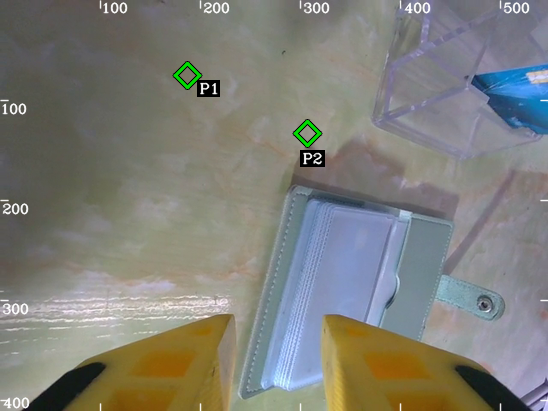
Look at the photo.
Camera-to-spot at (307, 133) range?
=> 15.7cm
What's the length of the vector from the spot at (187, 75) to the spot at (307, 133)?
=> 6.1cm
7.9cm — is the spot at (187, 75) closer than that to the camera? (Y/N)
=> N
